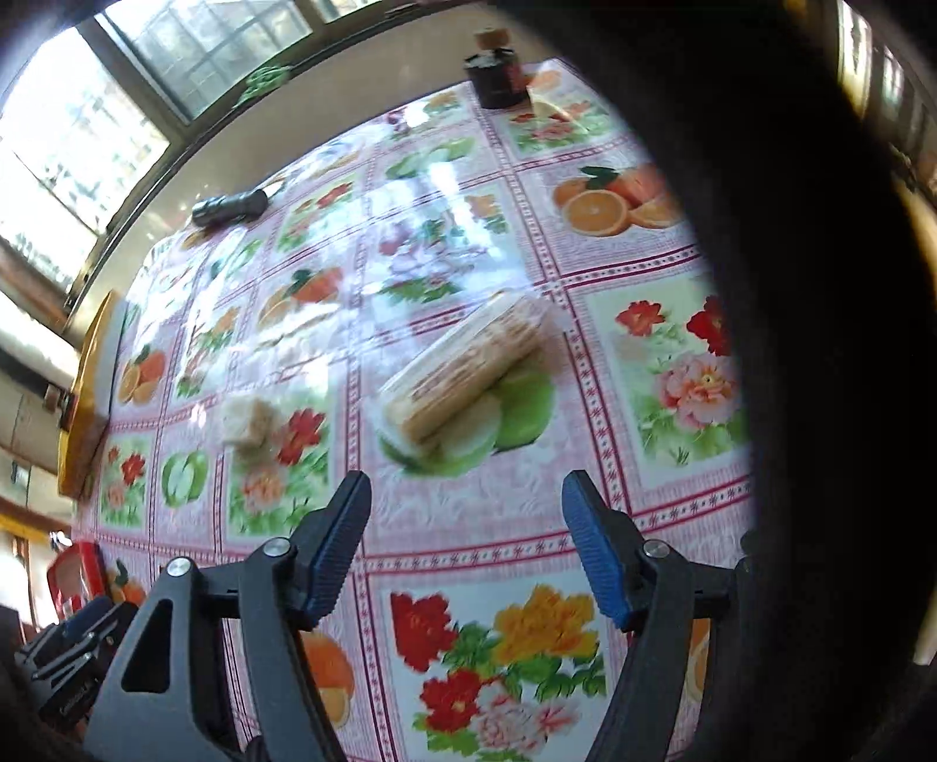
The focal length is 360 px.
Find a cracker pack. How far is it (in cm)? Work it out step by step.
Pixel: (469, 367)
Endpoints: (440, 338), (485, 390)
Span in the image = √((485 − 440)² + (390 − 338)²) = 69 px
Physical span ≈ 3.3 cm
Depth = focal length × physical span / span in the image = 360 × 3.3 / 69 = 17.2 cm
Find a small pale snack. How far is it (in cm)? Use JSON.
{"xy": [249, 419], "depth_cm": 19.2}
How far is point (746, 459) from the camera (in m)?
0.12
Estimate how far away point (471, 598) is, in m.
0.13
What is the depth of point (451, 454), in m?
0.16
